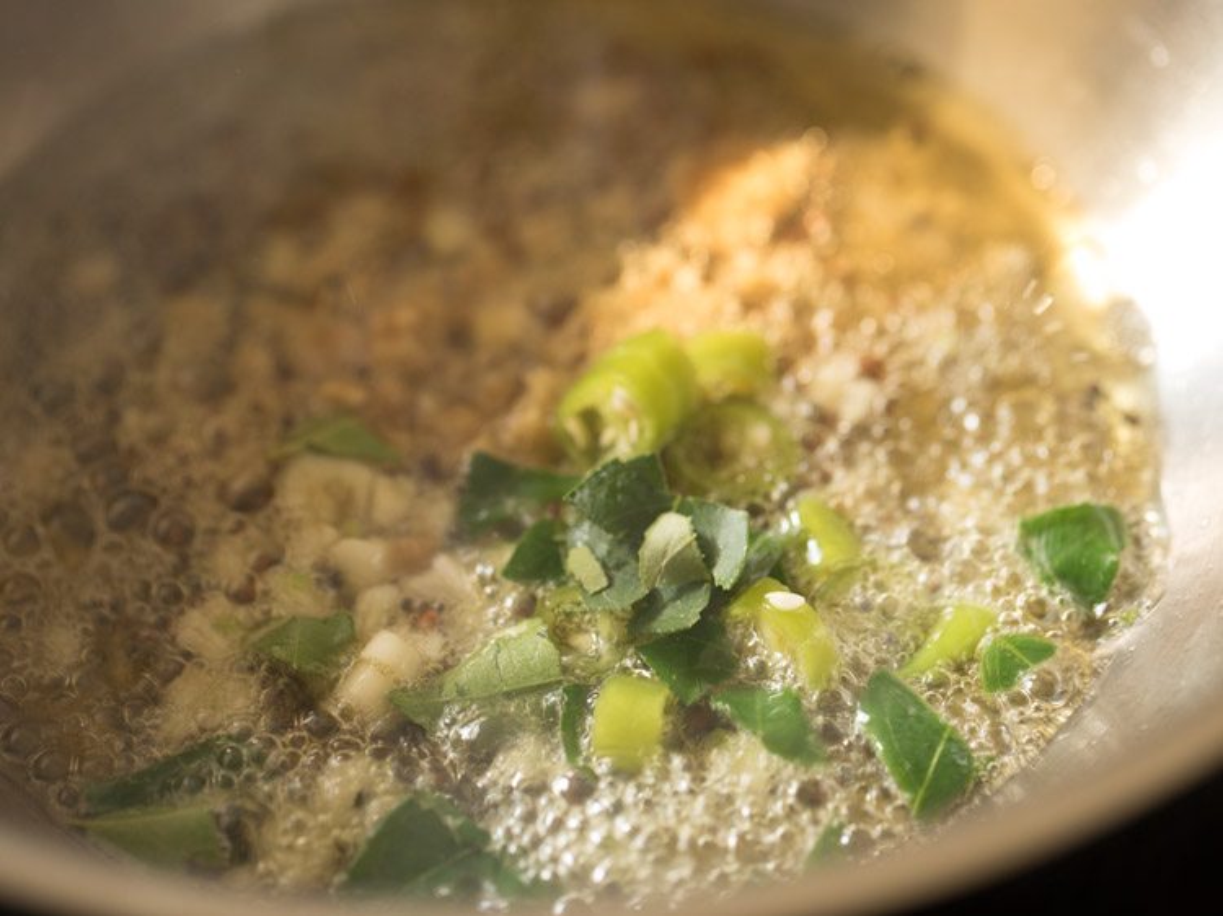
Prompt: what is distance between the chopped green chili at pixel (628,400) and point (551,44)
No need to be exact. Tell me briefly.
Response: Just about 2 inches.

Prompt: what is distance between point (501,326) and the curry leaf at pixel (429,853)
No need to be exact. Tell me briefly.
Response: Just about 2 inches.

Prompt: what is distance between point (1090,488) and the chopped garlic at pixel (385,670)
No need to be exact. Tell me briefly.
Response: Just about 2 inches.

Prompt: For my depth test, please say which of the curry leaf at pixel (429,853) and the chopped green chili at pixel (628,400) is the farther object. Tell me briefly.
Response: Farther: the chopped green chili

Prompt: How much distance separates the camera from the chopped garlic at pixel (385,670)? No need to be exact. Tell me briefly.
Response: It's roughly 6 inches from the lens.

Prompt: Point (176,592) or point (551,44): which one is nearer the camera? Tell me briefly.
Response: The closer one is point (176,592).

